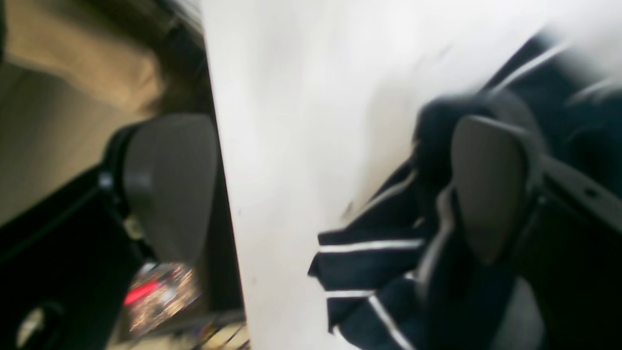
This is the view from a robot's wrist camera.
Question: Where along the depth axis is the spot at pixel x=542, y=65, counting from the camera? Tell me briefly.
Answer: Estimated at 18.1 cm.

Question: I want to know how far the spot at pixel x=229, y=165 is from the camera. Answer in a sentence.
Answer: I'd estimate 27.7 cm.

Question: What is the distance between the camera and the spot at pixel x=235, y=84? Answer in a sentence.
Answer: Its depth is about 29.3 cm.

